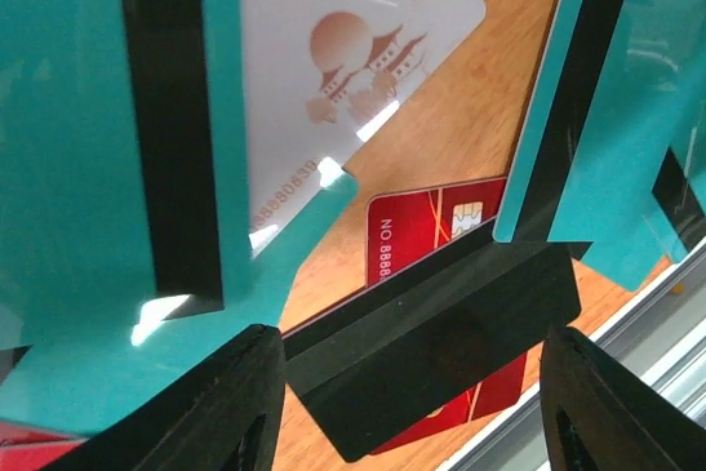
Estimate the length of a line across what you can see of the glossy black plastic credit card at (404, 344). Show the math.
True size ≈ 8.4 cm
Opposite edges: (306, 407), (563, 244)
Size in the image = √((563 − 306)² + (407 − 244)²) = 304 px
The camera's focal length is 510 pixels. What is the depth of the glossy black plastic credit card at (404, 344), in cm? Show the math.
Distance from the camera = focal length × true size / size in the image = 510 × 8.4 / 304 = 14.1 cm
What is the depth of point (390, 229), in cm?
12.1
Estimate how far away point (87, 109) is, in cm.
8.4
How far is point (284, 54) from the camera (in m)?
0.10
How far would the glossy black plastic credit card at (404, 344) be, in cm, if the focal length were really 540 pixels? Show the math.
Distance from the camera = focal length × true size / size in the image = 540 × 8.4 / 304 = 14.9 cm
